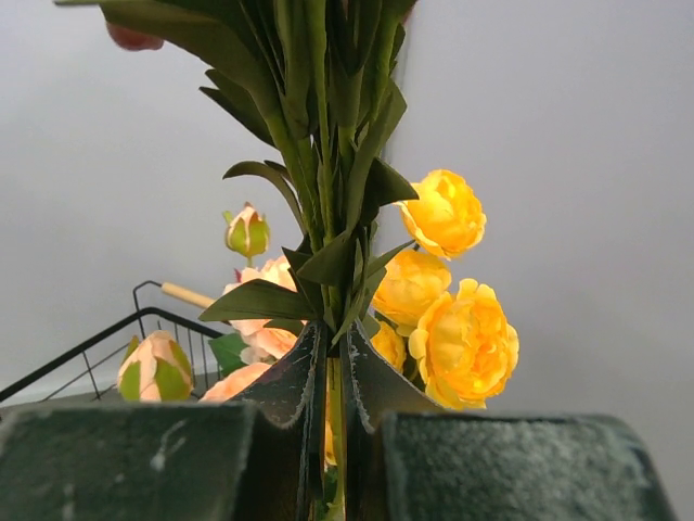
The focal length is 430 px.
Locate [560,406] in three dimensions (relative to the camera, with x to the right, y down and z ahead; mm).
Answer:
(220, 147, 435)

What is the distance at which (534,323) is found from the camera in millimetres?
462

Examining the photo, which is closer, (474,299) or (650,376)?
(474,299)

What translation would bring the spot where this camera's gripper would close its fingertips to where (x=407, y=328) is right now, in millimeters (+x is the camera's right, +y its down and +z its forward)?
(37, 15, 86)

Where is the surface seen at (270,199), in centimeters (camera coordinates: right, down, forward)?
(-12.7, -10.8, 71.0)

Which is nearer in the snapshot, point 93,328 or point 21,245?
point 21,245

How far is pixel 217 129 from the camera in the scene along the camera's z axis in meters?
0.630

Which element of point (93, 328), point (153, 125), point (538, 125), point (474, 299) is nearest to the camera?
point (474, 299)

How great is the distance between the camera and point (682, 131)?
347 mm

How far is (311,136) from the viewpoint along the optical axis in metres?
0.108

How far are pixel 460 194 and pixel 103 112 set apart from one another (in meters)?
0.538

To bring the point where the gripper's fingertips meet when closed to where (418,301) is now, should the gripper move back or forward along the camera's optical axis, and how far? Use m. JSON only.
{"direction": "forward", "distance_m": 0.076}

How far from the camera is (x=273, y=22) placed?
0.294 ft

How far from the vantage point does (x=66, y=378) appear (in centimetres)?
70.8

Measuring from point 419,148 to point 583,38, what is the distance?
0.885 ft

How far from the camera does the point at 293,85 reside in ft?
0.311

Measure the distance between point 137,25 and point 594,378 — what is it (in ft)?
1.486

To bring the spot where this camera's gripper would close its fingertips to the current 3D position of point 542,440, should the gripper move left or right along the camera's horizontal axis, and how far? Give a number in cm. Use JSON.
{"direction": "right", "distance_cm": 1.9}

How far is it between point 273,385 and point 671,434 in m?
0.419

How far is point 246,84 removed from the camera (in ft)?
0.328

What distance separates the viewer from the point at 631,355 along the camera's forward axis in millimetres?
378

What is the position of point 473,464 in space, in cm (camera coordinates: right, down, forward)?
(0.9, 1.5, 3.2)

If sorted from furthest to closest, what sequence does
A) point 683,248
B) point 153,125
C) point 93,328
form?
point 93,328 > point 153,125 > point 683,248

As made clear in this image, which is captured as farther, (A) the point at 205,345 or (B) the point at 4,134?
(A) the point at 205,345

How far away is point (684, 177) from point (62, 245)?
0.752m

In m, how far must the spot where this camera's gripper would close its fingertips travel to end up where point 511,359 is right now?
0.096

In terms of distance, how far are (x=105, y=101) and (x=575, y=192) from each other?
0.589m
